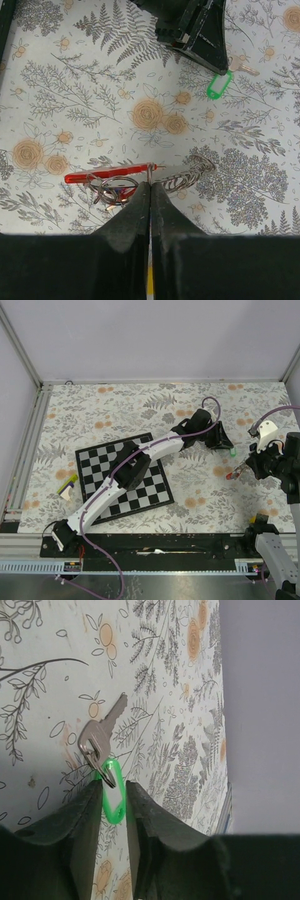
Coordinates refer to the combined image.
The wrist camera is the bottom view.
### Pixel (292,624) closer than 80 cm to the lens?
Yes

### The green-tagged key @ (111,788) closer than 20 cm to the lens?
Yes

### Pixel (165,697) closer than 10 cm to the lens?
No

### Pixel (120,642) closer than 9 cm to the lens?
No

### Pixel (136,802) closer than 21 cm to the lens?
Yes

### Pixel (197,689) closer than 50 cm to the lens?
Yes

